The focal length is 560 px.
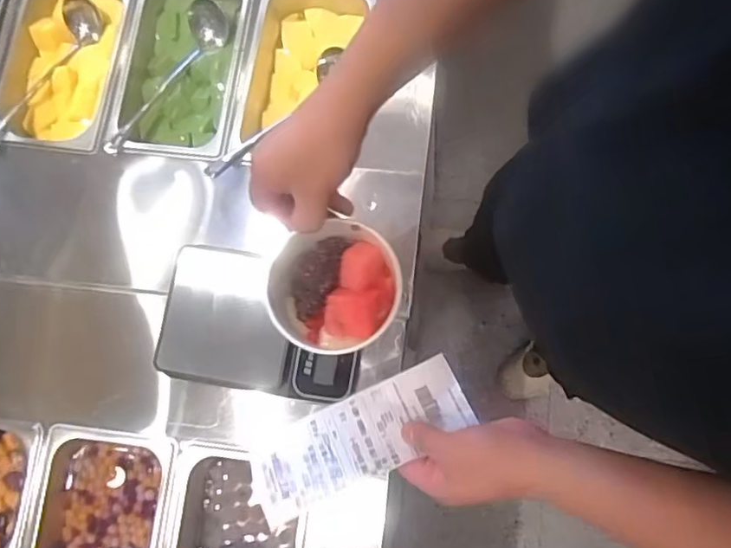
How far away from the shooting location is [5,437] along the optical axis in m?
0.705

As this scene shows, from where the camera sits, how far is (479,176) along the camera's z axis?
4.968 ft

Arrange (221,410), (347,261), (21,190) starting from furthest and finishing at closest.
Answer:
(21,190), (221,410), (347,261)

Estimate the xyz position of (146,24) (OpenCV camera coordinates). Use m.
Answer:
(-0.300, -0.344, 0.802)

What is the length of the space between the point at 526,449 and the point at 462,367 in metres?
0.982

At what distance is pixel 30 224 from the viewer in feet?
2.409

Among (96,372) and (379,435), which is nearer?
(379,435)

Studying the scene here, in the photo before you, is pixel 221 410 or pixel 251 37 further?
pixel 251 37

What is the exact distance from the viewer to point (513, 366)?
4.560 feet

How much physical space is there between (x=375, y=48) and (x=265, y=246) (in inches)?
14.93

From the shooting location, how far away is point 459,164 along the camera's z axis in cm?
148.7

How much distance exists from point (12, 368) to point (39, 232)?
0.168 metres

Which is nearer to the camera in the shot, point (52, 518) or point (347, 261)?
point (347, 261)

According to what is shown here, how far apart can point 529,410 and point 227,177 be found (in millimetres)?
968

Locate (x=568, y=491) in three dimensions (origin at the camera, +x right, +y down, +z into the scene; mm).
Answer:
(147, 157, 397)

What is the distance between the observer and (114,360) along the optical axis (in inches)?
27.86

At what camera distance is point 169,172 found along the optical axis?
71.5 cm

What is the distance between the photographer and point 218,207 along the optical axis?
2.321 feet

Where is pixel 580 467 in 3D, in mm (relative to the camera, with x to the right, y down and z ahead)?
(159, 142, 404)

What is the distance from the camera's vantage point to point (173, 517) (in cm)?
65.6

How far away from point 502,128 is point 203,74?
2.991ft

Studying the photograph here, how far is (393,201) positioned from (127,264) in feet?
1.112

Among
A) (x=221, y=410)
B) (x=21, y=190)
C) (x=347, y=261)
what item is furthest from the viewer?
(x=21, y=190)
